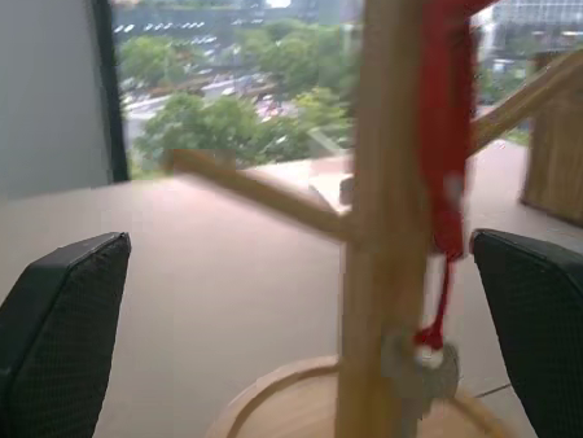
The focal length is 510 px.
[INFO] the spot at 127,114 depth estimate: 76.9 cm
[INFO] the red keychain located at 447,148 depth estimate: 13.8 cm
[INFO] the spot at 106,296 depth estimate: 8.4 cm
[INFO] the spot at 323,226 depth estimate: 16.7 cm
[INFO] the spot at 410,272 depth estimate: 16.4 cm
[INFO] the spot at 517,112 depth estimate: 16.6 cm
